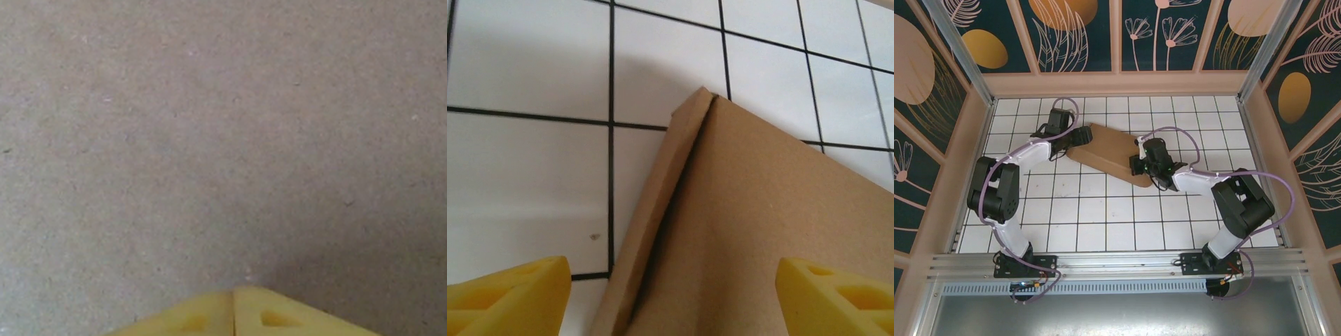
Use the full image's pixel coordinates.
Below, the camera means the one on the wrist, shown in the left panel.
Input: Guess how far the cardboard lid located at (194, 2) is from the lens. Round it. Reply in plain English.
Output: The distance from the camera to the cardboard lid located at (194, 2) is 17 cm.
Input: If I'm looking through this camera, how far away is the surface at (442, 124)? Round it. Reply in plain English.
Output: Looking through the camera, the surface at (442, 124) is about 15 cm away.
Input: Camera distance of the surface at (219, 121)? Round it. Reply in plain English.
Output: The scene depth at the surface at (219, 121) is 15 cm.
Input: Straight-line distance, the cardboard lid located at (194, 2) to the surface at (442, 124)? Round it. Reply in plain English.
Output: The vector from the cardboard lid located at (194, 2) to the surface at (442, 124) has a length of 7 cm.
Input: How far is the surface at (442, 130) from where the picture was taken? Round it. Reply in plain English.
Output: The distance from the camera to the surface at (442, 130) is 15 cm.
Input: How far apart, point to point, are the surface at (345, 89) and the surface at (388, 99)? Round it. Reply in plain English.
Output: The distance separating the surface at (345, 89) and the surface at (388, 99) is roughly 1 cm.
Input: If I drew a straight line from the surface at (235, 110) to the surface at (334, 4), how long would it be? Round it. Reply in plain English.
Output: Taking depth into account, the surface at (235, 110) and the surface at (334, 4) are 4 cm apart.
